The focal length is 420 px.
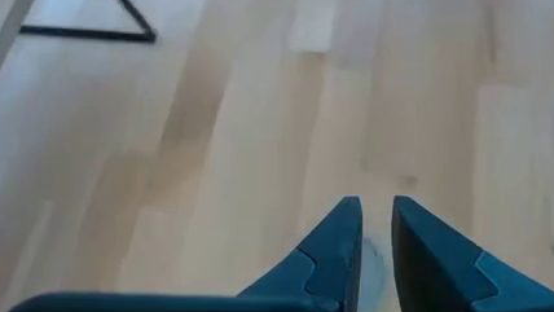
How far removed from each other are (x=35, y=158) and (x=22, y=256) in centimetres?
9.2

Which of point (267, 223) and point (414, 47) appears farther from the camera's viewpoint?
point (414, 47)

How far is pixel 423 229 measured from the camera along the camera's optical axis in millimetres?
81

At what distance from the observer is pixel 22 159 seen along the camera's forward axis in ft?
1.423

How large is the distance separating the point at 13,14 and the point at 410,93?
1.002ft

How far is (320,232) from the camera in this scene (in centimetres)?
8.2

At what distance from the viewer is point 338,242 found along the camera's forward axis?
76 mm

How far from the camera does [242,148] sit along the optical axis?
0.389 meters

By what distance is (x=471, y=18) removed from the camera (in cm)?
38.3

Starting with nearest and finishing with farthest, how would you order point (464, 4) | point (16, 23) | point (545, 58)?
1. point (16, 23)
2. point (545, 58)
3. point (464, 4)

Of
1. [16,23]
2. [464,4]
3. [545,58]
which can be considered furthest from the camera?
[464,4]

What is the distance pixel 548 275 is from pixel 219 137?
0.976 ft

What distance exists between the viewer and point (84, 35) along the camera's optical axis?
47.4cm

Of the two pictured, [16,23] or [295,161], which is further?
[295,161]

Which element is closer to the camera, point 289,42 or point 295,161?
point 295,161

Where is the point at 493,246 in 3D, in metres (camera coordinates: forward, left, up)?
(0.311, -0.170, -0.072)

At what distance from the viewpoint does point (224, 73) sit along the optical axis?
0.421 meters

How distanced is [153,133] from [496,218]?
0.315m

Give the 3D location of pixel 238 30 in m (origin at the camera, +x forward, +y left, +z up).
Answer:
(0.436, 0.038, 0.129)

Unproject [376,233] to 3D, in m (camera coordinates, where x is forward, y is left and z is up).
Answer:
(0.336, -0.081, -0.063)

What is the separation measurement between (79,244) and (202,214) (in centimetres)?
11.0

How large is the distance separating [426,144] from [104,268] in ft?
0.965

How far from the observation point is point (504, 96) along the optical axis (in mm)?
350
